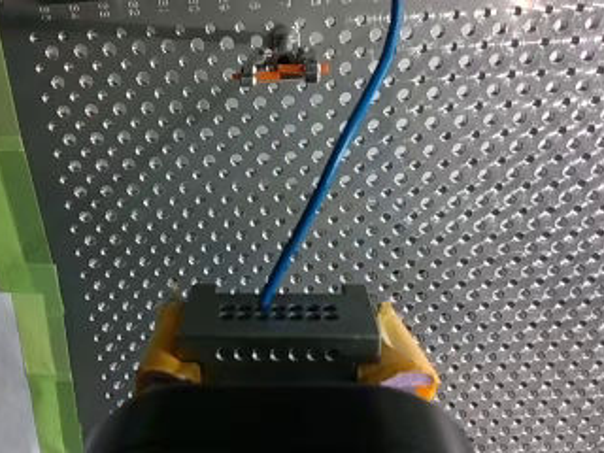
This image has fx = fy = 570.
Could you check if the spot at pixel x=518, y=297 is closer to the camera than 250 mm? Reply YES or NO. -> NO.
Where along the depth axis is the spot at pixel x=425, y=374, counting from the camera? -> Depth: 118 mm.
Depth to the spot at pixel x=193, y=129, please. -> About 407 mm.
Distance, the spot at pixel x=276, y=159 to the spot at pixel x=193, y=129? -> Straight line: 64 mm.
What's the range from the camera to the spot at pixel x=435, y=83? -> 399 mm or so.
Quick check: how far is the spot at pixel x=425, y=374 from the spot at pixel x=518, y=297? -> roughly 378 mm
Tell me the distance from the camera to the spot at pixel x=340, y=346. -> Estimated at 116 mm.
